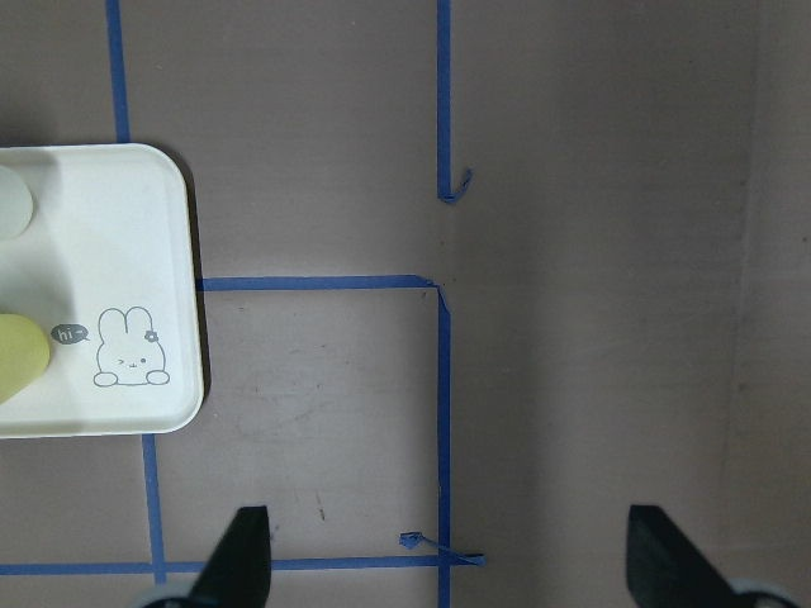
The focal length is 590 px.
### Is the yellow cup at (23, 342) leftwards compared to the claw?
A) Yes B) No
A) Yes

### how far ahead of the gripper tips is the yellow cup at (23, 342) along its axis
A) 130 millimetres B) 265 millimetres
B) 265 millimetres

